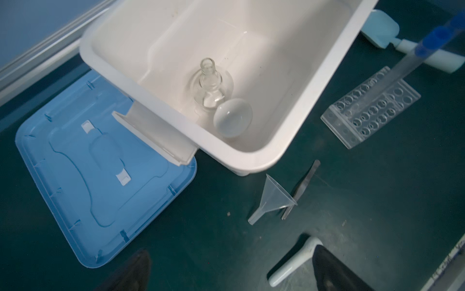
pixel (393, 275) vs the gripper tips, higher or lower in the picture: lower
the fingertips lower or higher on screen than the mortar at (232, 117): lower
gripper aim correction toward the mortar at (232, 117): right: 0.8 cm, up: 1.9 cm
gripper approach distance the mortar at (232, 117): 19.7 cm
